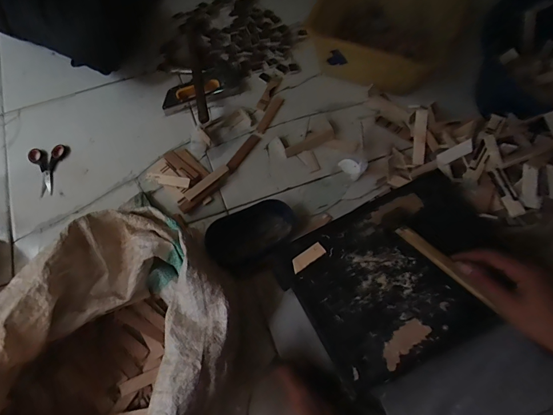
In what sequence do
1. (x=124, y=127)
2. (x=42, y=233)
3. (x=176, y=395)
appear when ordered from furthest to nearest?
(x=124, y=127) → (x=42, y=233) → (x=176, y=395)

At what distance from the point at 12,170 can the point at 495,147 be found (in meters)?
0.845

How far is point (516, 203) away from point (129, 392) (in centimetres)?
62.3

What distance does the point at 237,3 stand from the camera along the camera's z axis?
842 mm

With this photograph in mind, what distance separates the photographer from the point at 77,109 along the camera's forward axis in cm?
75.9

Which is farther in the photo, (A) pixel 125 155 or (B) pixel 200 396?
(A) pixel 125 155

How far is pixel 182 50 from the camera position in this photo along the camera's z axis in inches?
32.10

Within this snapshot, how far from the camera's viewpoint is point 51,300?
438mm

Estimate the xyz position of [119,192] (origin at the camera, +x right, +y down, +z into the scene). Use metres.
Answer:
(-0.306, -0.029, 0.685)

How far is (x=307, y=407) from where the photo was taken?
1.585 feet

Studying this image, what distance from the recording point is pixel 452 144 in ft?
2.032

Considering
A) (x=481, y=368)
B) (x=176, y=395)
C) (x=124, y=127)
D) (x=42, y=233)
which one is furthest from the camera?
(x=124, y=127)

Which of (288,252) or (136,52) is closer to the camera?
(288,252)

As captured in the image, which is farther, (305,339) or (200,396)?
(305,339)

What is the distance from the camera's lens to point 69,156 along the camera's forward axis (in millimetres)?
711

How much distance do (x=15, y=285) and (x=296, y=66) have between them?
658 mm

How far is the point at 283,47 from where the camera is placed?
81.2cm

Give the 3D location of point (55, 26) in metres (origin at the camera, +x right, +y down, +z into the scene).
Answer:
(-0.415, -0.339, 0.651)

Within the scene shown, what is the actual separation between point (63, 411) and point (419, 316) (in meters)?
0.518

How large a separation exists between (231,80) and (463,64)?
449 millimetres

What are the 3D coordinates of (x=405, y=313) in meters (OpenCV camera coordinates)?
(0.162, 0.134, 0.477)

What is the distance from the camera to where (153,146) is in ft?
2.380

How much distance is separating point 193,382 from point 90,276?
0.728 feet
